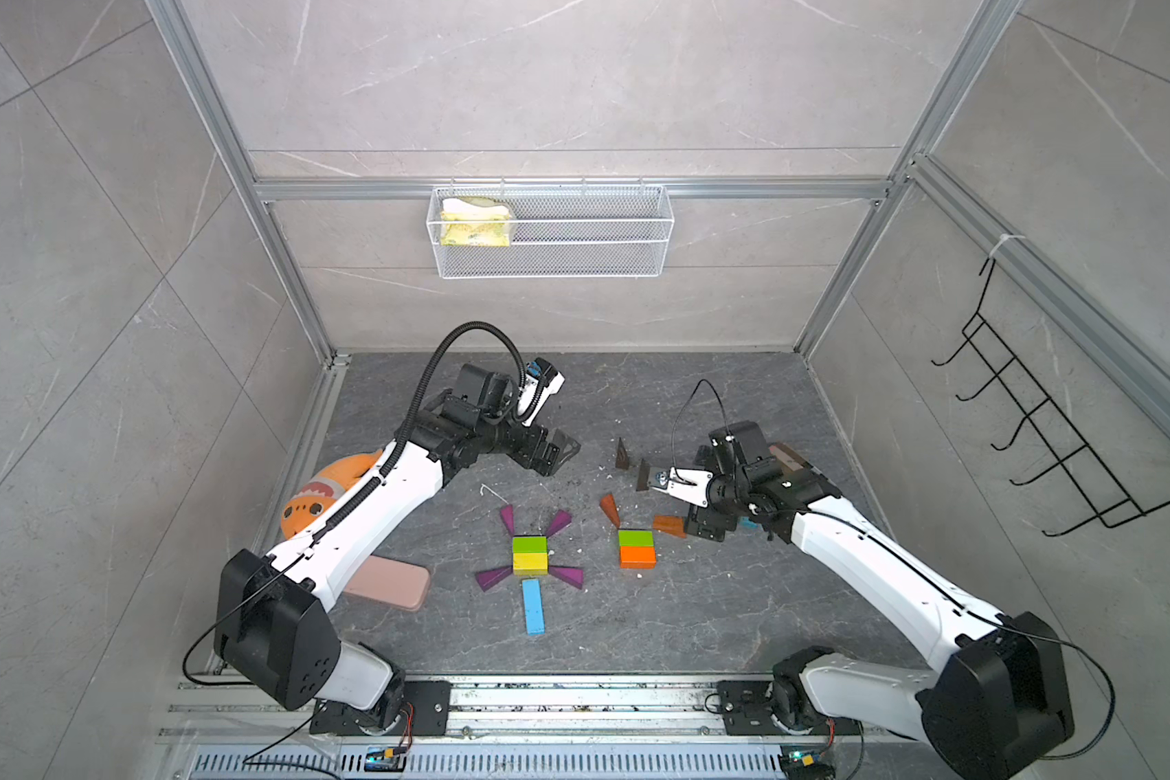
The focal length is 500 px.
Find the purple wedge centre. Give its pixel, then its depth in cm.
(574, 576), 85.9 cm
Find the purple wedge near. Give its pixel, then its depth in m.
(486, 578), 0.860 m
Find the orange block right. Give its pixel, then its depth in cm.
(641, 558), 87.7 cm
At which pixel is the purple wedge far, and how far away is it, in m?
(562, 519), 0.932 m
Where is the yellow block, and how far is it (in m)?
(523, 564), 0.864 m
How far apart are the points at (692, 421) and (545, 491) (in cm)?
36.7
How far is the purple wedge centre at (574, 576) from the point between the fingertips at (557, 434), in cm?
26.0
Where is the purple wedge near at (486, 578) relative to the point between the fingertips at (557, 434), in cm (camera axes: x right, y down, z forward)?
-11.9, 25.2, 6.8
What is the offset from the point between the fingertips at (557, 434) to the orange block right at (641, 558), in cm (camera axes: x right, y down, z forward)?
15.0, 22.3, 8.5
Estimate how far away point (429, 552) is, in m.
0.909
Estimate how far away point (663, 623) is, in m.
0.834
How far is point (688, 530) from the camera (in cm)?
76.0
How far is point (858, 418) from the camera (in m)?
1.102
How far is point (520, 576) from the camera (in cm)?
87.9
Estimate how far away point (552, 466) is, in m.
0.696
